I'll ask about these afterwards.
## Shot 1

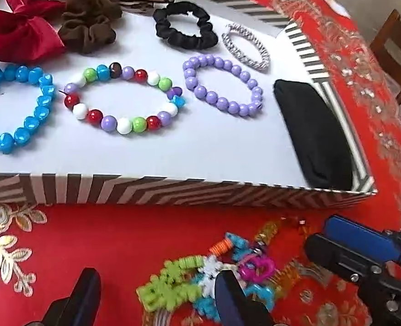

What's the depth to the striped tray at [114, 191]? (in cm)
Maybe 12.1 cm.

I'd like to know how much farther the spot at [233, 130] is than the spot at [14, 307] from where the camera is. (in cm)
The gap is 11.0 cm.

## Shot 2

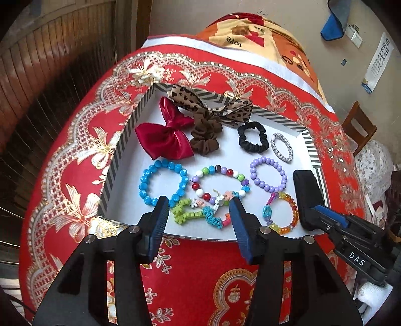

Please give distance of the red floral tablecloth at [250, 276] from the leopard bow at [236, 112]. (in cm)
24.9 cm or so.

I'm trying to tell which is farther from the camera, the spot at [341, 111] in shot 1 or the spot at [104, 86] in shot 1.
The more distant is the spot at [341, 111] in shot 1.

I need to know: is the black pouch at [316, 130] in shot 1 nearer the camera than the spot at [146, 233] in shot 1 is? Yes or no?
no

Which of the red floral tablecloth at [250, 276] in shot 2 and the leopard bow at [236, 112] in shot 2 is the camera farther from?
Farther: the leopard bow

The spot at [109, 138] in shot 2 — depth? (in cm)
The spot at [109, 138] in shot 2 sits about 20.5 cm away.

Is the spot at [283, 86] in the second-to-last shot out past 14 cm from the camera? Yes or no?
yes

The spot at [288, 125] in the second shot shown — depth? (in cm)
The spot at [288, 125] in the second shot shown sits about 28.1 cm away.

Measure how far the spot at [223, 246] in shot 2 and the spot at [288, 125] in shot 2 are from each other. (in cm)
Looks like 26.8 cm.

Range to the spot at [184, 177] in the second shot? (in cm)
The camera is 19.1 cm from the spot at [184, 177] in the second shot.

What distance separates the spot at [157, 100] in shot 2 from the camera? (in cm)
It's about 25.1 cm away.

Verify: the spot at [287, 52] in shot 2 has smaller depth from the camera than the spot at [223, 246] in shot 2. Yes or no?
no

